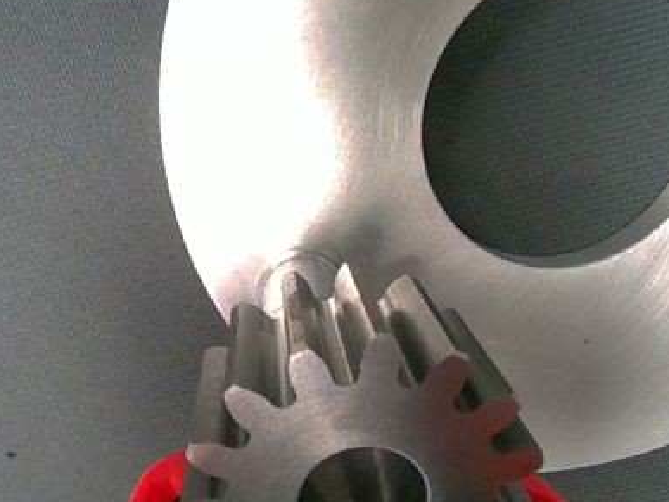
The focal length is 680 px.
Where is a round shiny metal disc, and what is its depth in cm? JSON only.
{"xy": [318, 6], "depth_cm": 10.6}
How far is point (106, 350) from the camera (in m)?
0.13
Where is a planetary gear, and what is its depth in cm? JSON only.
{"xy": [363, 490], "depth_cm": 8.3}
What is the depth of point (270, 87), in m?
0.11
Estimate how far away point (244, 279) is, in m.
0.12
